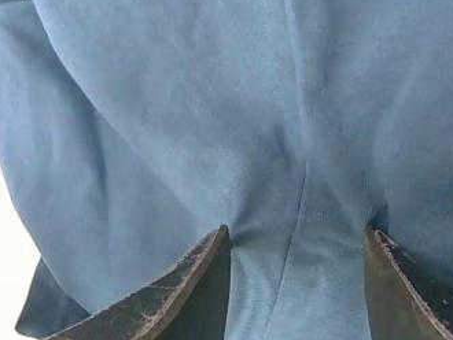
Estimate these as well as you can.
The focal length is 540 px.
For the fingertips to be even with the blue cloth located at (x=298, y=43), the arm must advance 31 millimetres.
